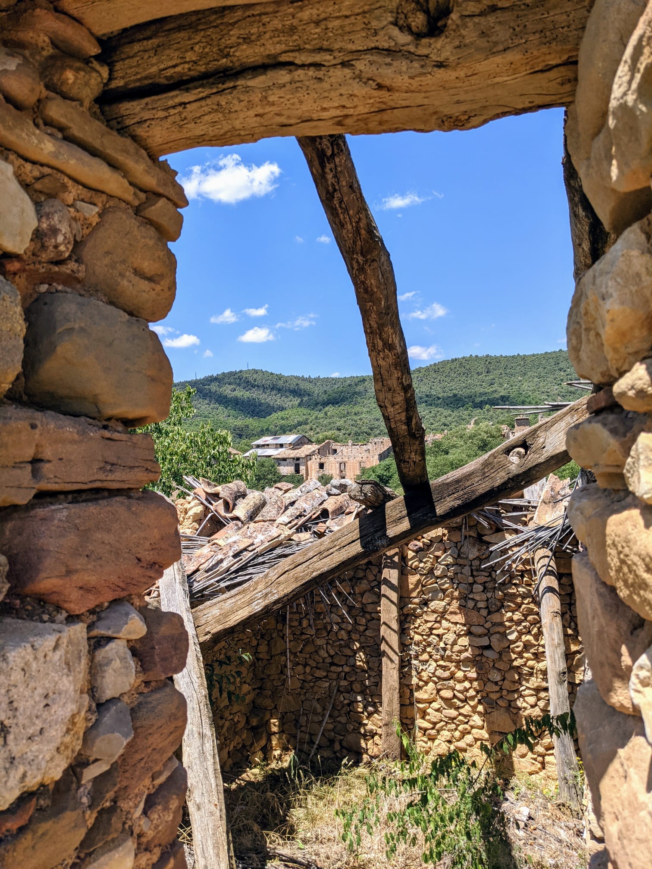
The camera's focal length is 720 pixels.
Q1. In three-dimensional space, how far apart are the weathered wooden beam at (395, 526) and the limestone rock at (95, 361)?
1: 3.69 metres 2: 1.86 metres
A1. 2

Q2. How wide is the limestone rock at (95, 361) from the gripper's point of view?
1: 0.27 metres 2: 0.06 metres 3: 0.13 metres 4: 0.58 metres
A2. 1

Q3. Could you tell me whether the weathered wooden beam at (395, 526) would fit into a gap 0.1 metres wide?
1: Yes 2: No
A3. 2

Q4. Estimate the actual length of the limestone rock at (95, 361).
1: 0.20 metres 2: 0.05 metres 3: 0.10 metres 4: 0.39 metres
A4. 4

Q5. I need to know which of the limestone rock at (95, 361) and the weathered wooden beam at (395, 526) is farther from the camera.
1: the limestone rock 2: the weathered wooden beam
A5. 2

